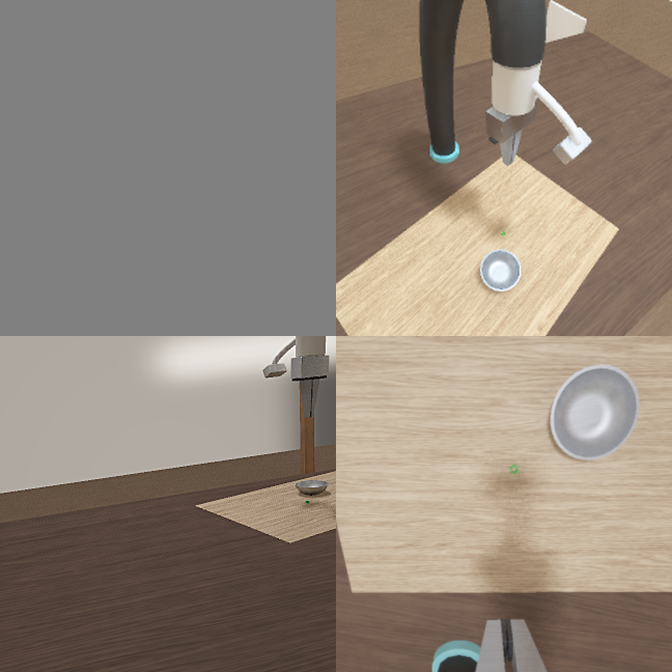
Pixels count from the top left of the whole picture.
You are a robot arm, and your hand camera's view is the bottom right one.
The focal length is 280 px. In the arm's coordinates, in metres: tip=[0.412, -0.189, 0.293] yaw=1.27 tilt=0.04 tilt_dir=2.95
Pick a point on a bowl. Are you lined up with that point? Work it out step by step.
Bowl: at (595, 412)
Where the gripper would land: (492, 495)
Gap right in the image ≈ 0.116 m
Gap up in the image ≈ 0.097 m
Image right, in the arm's axes = (cos(yaw), sin(yaw)) = (cos(1.27), sin(1.27)) = (0.296, 0.955)
Image up, in the arm's axes = (-sin(yaw), cos(yaw)) = (-0.955, 0.296)
Move = gap right · image right + gap up · image up = 0.116 · (0.296, 0.955) + 0.097 · (-0.955, 0.296) = (-0.058, 0.139) m
Goal = tip + move = (0.412, -0.189) + (-0.058, 0.139) = (0.354, -0.050) m
Distance to move = √((-0.058)² + 0.139²) = 0.151 m
Lined up (within 0.02 m)? 0.151 ≥ 0.02, so no
